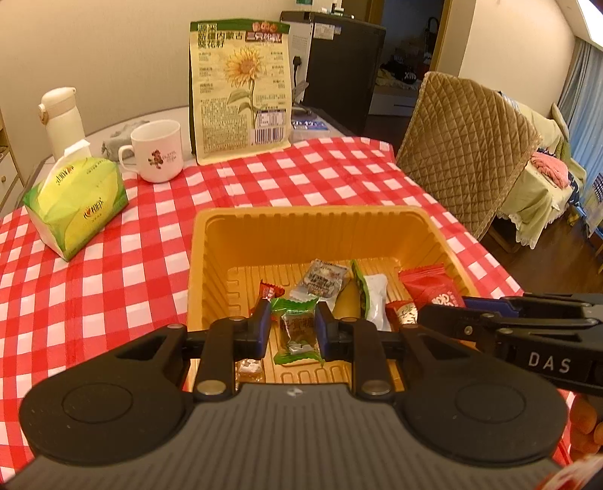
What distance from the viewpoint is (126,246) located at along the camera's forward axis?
1.033 feet

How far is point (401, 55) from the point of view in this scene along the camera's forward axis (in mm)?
3306

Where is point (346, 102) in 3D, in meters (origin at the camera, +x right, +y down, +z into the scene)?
(0.193, -0.499, 0.938)

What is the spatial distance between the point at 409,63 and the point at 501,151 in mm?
3646

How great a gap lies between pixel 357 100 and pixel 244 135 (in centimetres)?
66.1

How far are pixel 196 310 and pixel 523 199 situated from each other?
6.344 ft

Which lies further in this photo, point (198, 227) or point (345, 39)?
point (345, 39)

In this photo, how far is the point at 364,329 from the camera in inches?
3.70

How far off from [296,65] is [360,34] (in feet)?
0.836

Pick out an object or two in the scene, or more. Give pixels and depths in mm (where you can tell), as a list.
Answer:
- tall sunflower-seed bag (241, 91): 443 mm
- white flask (62, 120)
- green tissue box (75, 204): 271 mm
- green-ended candy packet (298, 335)
- orange plastic tray (264, 233): 299 mm
- white mug (156, 151): 371 mm

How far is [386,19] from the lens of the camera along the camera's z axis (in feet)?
8.978

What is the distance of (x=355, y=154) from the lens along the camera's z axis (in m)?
0.552

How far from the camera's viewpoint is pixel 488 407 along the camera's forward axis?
0.044 metres

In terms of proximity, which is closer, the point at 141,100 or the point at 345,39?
the point at 345,39

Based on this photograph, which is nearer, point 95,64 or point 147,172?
point 147,172

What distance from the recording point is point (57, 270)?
26.9 centimetres

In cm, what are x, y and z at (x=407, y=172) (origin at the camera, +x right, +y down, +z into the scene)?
(39.5, -22.9, 90.5)

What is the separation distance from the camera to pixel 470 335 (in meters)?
0.122
